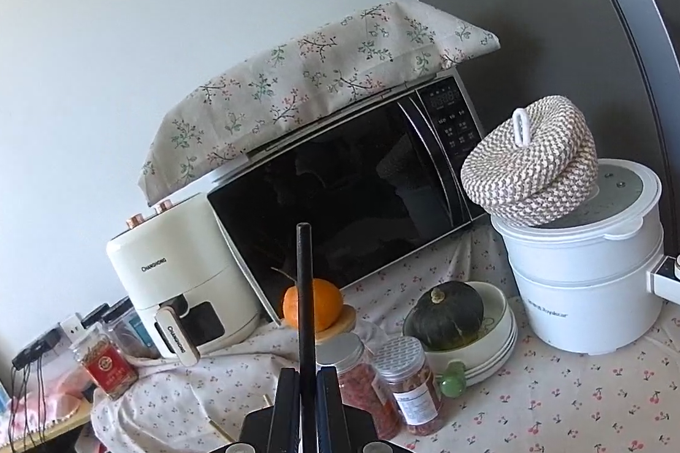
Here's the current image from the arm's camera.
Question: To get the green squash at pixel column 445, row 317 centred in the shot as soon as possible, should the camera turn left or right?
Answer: right

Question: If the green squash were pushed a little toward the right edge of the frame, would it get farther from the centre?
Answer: yes

